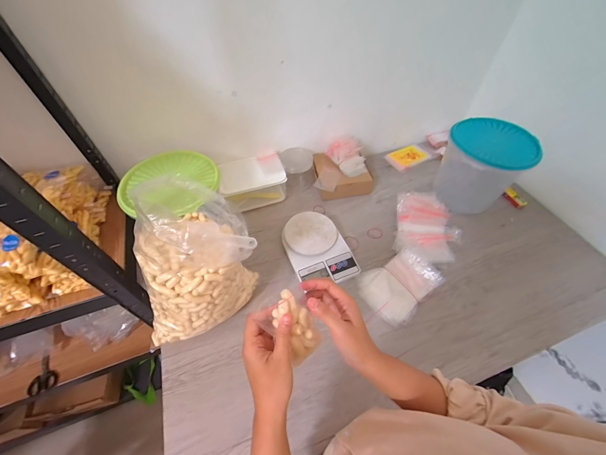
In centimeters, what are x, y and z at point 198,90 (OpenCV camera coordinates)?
(-24.1, -31.7, 61.7)

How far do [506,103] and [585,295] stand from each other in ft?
2.084

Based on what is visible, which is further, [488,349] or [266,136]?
[266,136]

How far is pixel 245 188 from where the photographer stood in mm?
720

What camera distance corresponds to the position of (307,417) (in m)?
0.487

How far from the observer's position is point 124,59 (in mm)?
567

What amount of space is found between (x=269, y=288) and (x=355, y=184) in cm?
38.0

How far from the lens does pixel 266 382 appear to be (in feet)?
0.955

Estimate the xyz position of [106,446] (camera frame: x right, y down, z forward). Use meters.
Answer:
(-0.782, 0.873, 1.065)

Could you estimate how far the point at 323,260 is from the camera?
666 mm

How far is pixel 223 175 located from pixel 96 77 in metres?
0.336

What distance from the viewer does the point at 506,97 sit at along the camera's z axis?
87.6 centimetres

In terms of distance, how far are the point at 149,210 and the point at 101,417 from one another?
1249 millimetres

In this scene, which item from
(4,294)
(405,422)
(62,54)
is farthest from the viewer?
(62,54)

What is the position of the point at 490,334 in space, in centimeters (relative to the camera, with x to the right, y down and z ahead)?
(42.8, 24.4, 60.9)

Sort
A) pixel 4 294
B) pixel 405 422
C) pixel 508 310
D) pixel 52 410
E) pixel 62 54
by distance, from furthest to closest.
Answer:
pixel 52 410 → pixel 508 310 → pixel 62 54 → pixel 4 294 → pixel 405 422

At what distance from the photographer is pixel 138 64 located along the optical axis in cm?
57.7

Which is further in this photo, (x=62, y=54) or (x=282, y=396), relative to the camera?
(x=62, y=54)

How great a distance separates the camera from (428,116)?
52.08 inches

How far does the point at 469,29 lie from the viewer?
0.946m

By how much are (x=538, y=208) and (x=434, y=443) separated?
855 mm

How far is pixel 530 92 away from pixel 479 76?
272mm

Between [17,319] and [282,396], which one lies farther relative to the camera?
[17,319]
